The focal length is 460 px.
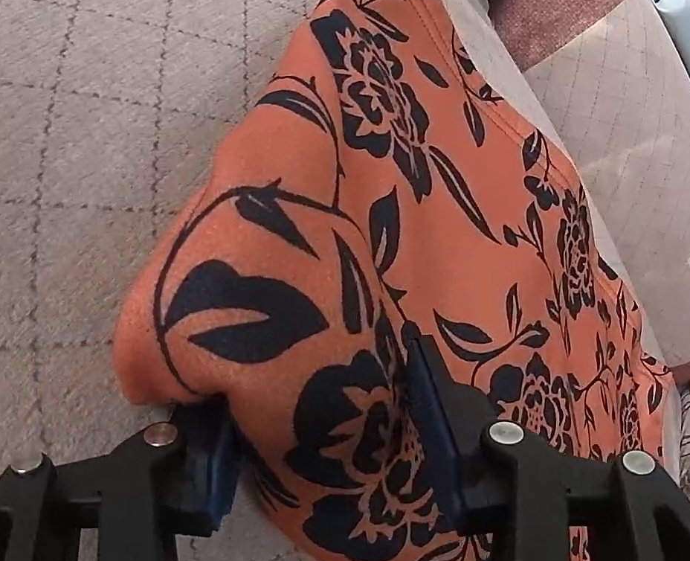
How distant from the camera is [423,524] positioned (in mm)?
114

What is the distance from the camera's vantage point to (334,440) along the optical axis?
0.311 ft

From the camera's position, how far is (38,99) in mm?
101

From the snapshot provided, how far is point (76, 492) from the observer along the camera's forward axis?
0.07m

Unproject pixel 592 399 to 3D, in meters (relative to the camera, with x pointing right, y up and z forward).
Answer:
(0.147, -0.075, 0.241)

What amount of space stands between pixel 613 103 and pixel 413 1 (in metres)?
0.41

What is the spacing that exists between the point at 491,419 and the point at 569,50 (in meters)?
0.52

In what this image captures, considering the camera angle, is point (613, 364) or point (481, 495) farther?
point (613, 364)

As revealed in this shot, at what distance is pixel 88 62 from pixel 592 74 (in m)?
0.54

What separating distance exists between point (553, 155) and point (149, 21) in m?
0.23

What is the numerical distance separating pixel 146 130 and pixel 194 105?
0.068 ft

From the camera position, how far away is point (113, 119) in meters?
0.12

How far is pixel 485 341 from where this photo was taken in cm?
16.9

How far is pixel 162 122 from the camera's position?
128 millimetres

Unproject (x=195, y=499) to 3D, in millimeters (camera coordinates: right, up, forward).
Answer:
(-26, -39, 71)

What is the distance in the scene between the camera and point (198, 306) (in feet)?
0.28

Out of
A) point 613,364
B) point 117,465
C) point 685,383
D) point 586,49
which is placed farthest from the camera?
point 685,383

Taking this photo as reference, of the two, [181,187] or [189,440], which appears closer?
[189,440]

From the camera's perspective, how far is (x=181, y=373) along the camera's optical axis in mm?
85

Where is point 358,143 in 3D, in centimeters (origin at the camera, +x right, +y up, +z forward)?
(0.4, 4.4, 14.4)

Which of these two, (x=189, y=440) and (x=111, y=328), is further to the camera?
(x=111, y=328)

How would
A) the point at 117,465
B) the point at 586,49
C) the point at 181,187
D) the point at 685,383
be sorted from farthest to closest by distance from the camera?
the point at 685,383 → the point at 586,49 → the point at 181,187 → the point at 117,465

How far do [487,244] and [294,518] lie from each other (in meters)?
0.13
